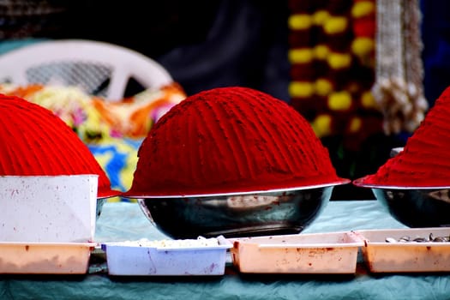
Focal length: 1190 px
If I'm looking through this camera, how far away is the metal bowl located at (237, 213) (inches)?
Depth: 77.1 inches.
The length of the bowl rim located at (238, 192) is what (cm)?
Around 38.5 centimetres, longest side.
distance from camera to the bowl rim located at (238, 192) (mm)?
It's 1933 millimetres away.
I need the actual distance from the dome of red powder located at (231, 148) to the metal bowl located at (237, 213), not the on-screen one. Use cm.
Approximately 10.8 centimetres.
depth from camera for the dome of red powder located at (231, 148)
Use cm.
Maybe 197.2 centimetres.
